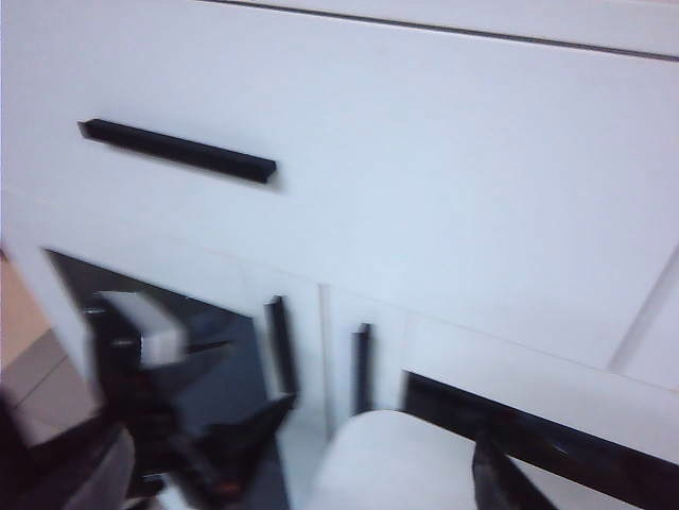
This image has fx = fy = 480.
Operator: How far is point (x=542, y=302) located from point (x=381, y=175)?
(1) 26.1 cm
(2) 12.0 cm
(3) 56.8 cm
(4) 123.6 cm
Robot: (2) 12.0 cm
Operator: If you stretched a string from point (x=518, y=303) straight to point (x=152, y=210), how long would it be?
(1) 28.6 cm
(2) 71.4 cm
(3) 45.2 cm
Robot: (1) 28.6 cm
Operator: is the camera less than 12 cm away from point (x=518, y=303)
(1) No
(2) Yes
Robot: (1) No
